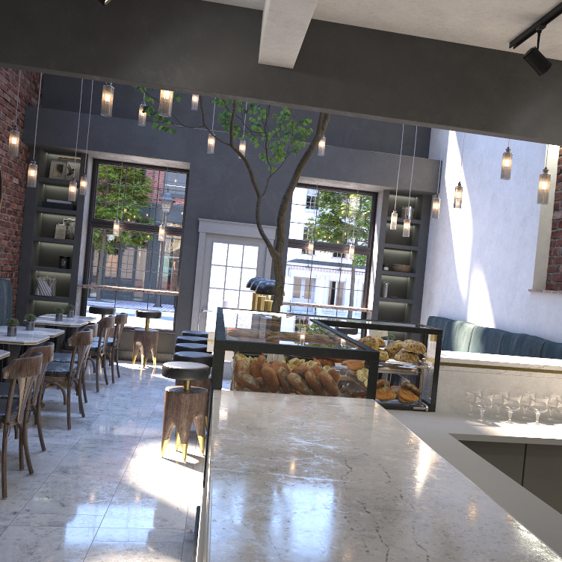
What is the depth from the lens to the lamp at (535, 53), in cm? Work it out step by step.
Edge pixels: (536, 30), (548, 69)
True span parallel to the image plane: about 22.2 cm
Span in pixels = sqrt((548 - 536)^2 + (69 - 30)^2) = 41 px
Focal length: about 660 px
Distance from the camera = focal length * true span / span in pixels = 660 * 22.2 / 41 = 357.4 cm
